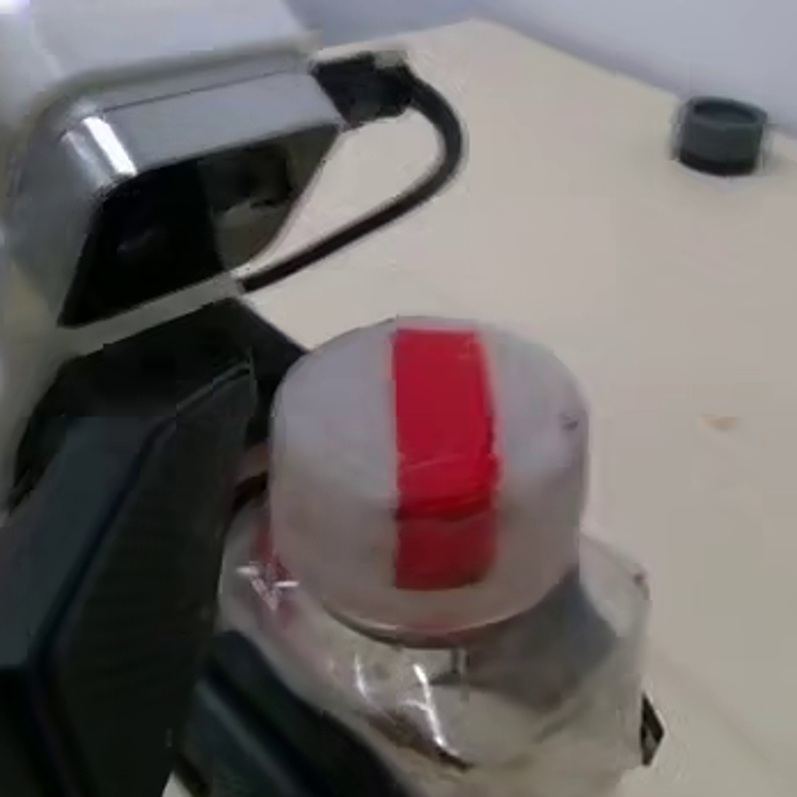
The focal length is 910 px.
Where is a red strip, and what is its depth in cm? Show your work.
Location: (447, 553)
Endpoints: (400, 460), (499, 459)
Apparent size = √((499 − 400)² + (460 − 459)²) = 99 px
Actual size ≈ 1.0 cm
Depth = focal length × actual size / apparent size = 910 × 1.0 / 99 = 9.2 cm
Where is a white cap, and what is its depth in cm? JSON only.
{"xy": [427, 433], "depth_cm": 9.7}
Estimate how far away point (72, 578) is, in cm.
6.3
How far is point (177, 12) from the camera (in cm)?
12.6
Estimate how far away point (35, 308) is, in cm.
13.4
